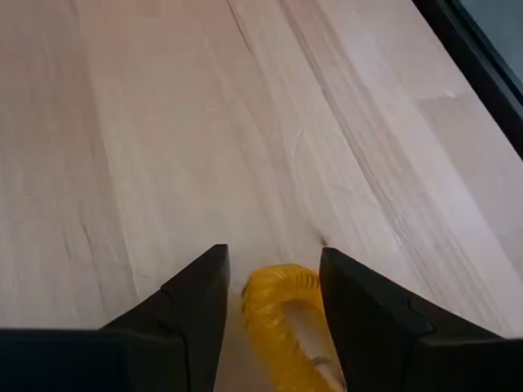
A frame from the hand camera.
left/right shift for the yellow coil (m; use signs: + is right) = +0.005
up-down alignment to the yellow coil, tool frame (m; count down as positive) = +0.009
